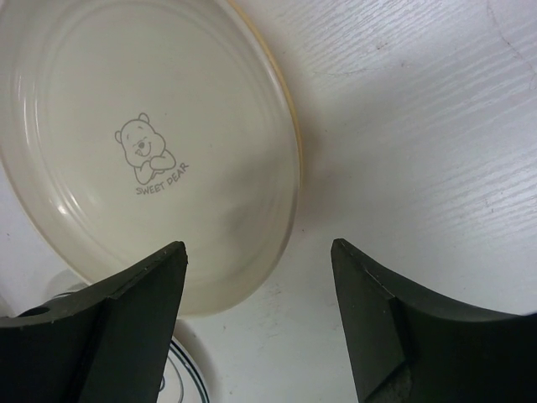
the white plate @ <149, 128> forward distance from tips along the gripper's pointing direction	3.3in
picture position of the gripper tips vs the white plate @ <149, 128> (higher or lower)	lower
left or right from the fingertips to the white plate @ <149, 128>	left
